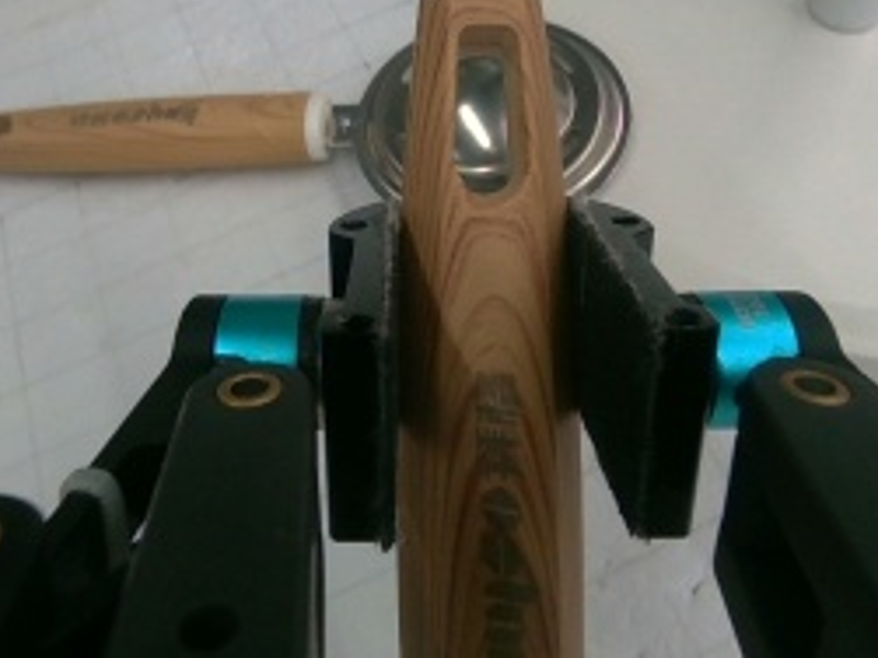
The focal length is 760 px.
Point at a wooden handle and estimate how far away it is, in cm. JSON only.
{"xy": [218, 131], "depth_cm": 20.6}
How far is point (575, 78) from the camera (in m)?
0.201
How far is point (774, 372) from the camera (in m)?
0.070
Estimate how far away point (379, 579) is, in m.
0.159
